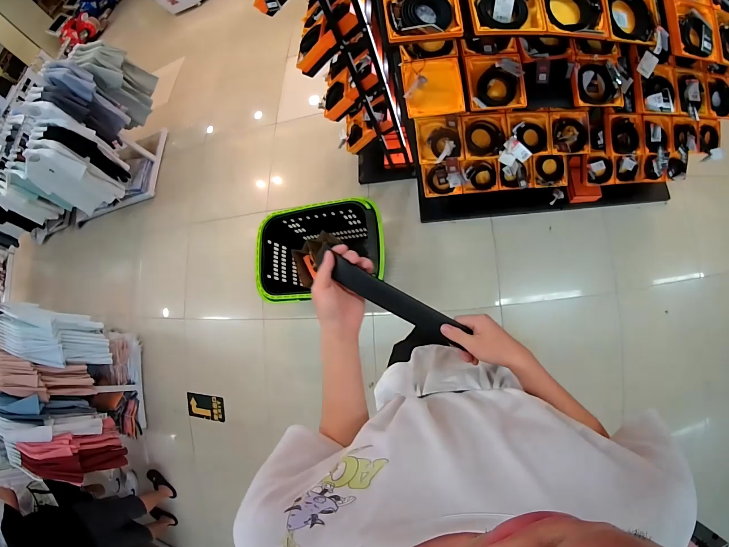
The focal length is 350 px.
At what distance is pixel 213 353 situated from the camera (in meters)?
1.893

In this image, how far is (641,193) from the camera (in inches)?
54.09

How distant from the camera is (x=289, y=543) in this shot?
203 mm

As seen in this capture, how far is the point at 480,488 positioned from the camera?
23.7 cm

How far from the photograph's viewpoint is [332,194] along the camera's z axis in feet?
5.941

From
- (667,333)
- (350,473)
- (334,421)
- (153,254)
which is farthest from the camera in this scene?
(153,254)

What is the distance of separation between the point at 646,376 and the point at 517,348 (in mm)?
1502

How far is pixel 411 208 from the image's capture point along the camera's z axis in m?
1.702

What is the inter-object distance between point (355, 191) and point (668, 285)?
1.739 meters

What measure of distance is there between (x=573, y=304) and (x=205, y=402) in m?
2.058

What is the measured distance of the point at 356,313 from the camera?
0.504 metres

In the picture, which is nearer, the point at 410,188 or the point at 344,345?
the point at 344,345

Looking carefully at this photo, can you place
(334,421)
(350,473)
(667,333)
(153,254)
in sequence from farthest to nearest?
(153,254) → (667,333) → (334,421) → (350,473)

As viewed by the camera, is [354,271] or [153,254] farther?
[153,254]

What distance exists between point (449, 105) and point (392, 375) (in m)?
0.676

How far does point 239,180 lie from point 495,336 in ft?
6.474

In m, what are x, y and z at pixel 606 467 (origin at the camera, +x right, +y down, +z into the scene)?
(0.212, 0.185, 0.224)

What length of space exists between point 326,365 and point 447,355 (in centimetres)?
28.0

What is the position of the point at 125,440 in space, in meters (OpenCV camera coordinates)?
(-1.618, 1.119, 1.722)

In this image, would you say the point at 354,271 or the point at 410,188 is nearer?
the point at 354,271

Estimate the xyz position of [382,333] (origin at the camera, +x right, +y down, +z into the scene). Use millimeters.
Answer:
(85, 292, 1694)

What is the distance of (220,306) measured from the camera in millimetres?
1960

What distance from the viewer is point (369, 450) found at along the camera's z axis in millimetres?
317
